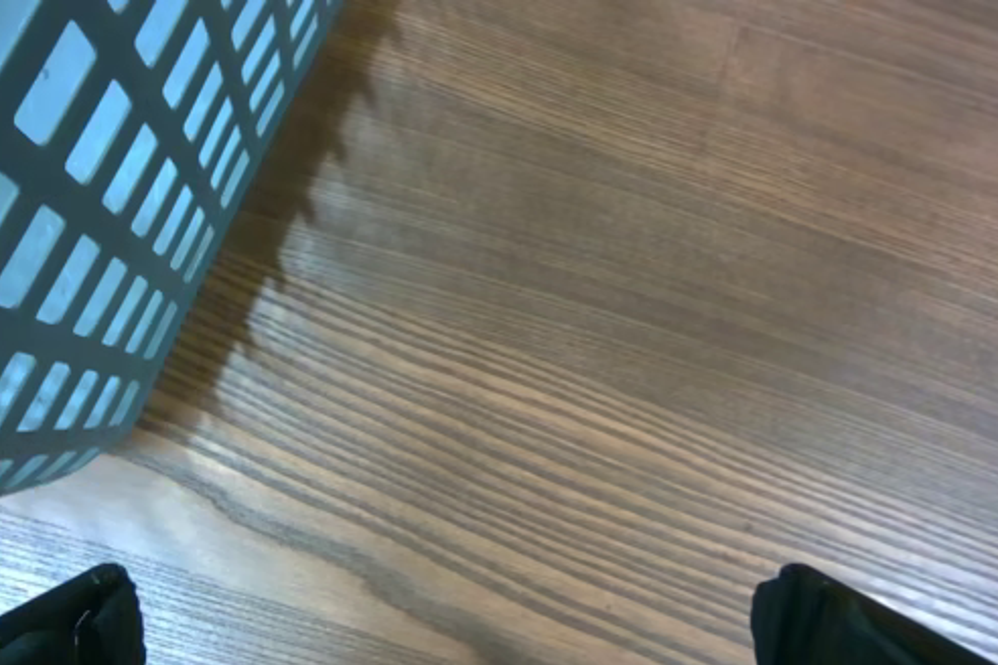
How far left/right, up/down and in/out from the fingertips is the grey basket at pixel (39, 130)?
[a] left: 9.5 cm / down: 5.5 cm / forward: 8.6 cm
[b] right: 9.5 cm / up: 5.5 cm / forward: 8.6 cm
[c] right: 9.5 cm / down: 5.5 cm / forward: 8.6 cm
[d] left: 9.5 cm / up: 5.5 cm / forward: 8.6 cm
[d]
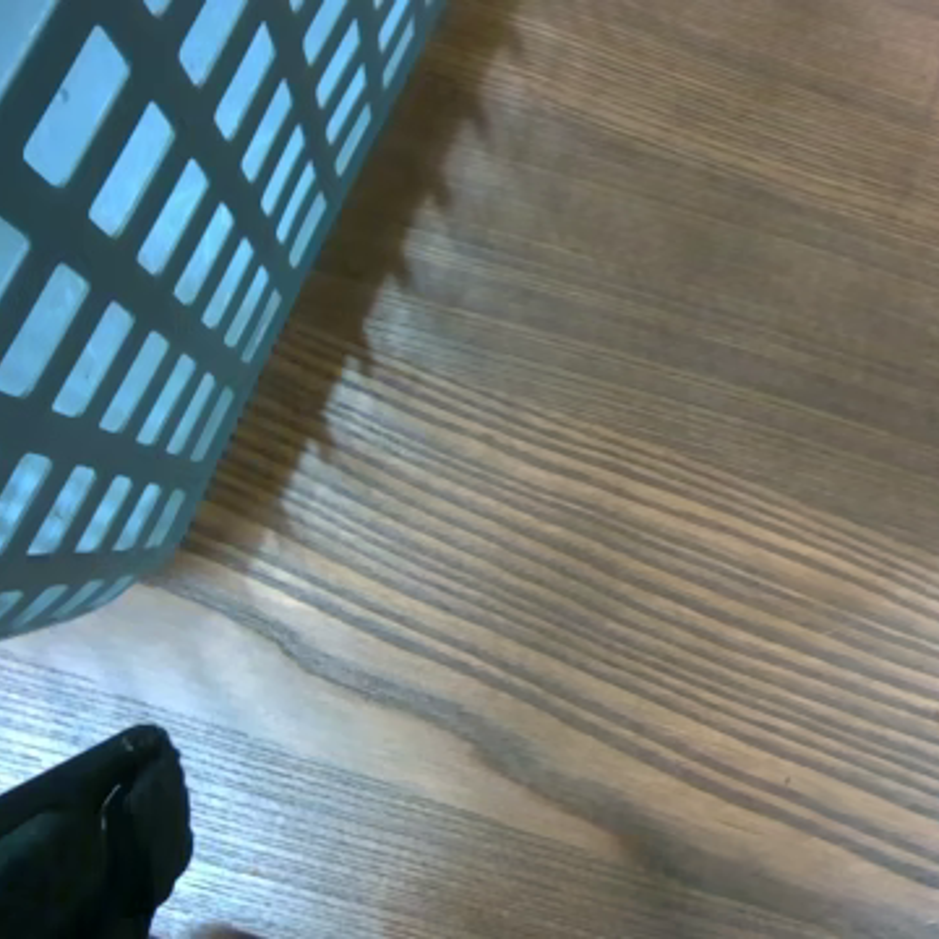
How far left/right, up/down and in/out from the fingertips is the grey basket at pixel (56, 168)?
[a] right: 9.5 cm / up: 5.5 cm / forward: 8.6 cm
[b] left: 9.5 cm / down: 5.5 cm / forward: 8.6 cm
[c] right: 9.5 cm / down: 5.5 cm / forward: 8.6 cm
[d] left: 9.5 cm / up: 5.5 cm / forward: 8.6 cm
[d]
